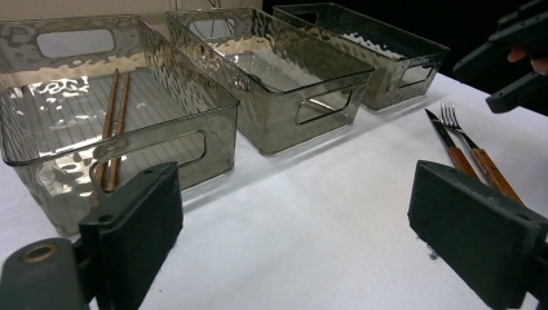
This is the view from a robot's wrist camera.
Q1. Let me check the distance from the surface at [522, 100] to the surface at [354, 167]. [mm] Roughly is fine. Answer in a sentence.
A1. I get 163 mm.

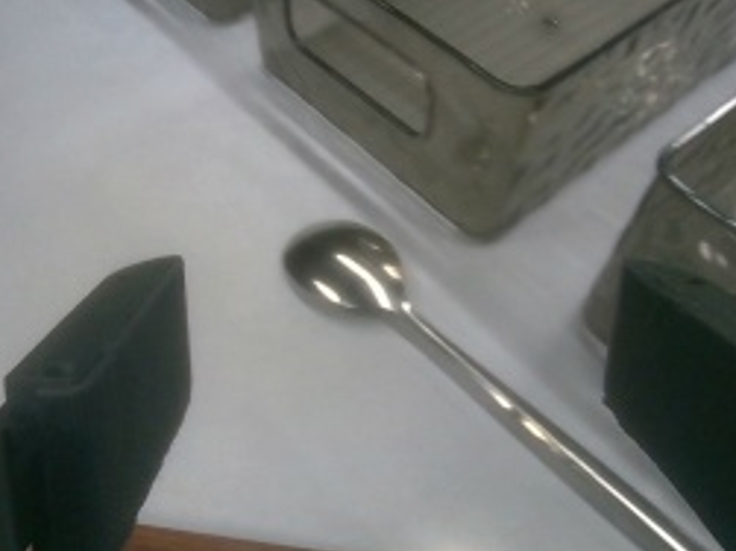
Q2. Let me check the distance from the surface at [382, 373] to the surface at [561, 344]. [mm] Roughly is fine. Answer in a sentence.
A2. I get 63 mm.

